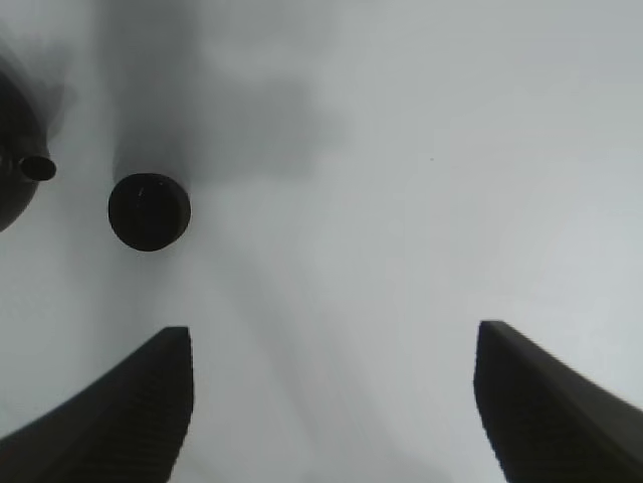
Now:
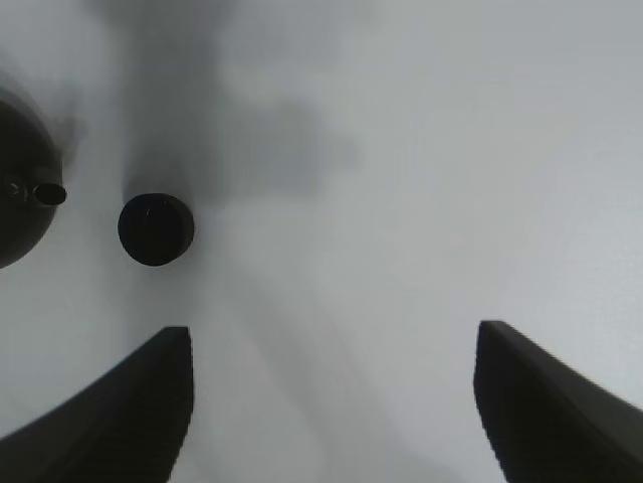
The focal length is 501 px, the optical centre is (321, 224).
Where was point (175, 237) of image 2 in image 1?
[169, 221]
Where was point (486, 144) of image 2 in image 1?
[504, 145]
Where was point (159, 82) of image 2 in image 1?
[159, 52]
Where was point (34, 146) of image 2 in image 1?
[20, 113]
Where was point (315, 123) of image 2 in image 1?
[327, 109]
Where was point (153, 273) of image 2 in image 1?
[142, 255]
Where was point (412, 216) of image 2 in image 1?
[420, 214]
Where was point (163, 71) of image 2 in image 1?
[164, 41]
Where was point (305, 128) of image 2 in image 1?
[315, 114]
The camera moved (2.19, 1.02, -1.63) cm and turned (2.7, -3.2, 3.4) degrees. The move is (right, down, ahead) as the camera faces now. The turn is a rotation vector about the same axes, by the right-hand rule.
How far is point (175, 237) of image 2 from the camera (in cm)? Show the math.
Same point in image 1: (169, 221)
Lens distortion: small
Without the rotation = (169, 221) rotated by (-2.7, 3.2, -3.4) degrees = (200, 253)
Shift in x = 200 - 175 = 25 px
Pixels from centre = 200 - 321 = -121 px
Depth = (focal length * move right - pixels from centre * move ahead) / shift = (501 * 2.19 - (-121) * (-1.63)) / 25 = (1097.19 - 197.23) / 25 = 899.96 / 25 = 36.0 cm
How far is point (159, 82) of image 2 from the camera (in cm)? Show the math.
Same point in image 1: (159, 52)
Lens distortion: small
Without the rotation = (159, 52) rotated by (-2.7, 3.2, -3.4) degrees = (183, 89)
Shift in x = 183 - 159 = 24 px
Pixels from centre = 183 - 321 = -138 px
Depth = (focal length * move right - pixels from centre * move ahead) / shift = (501 * 2.19 - (-138) * (-1.63)) / 24 = (1097.19 - 224.94) / 24 = 872.25 / 24 = 36.3 cm
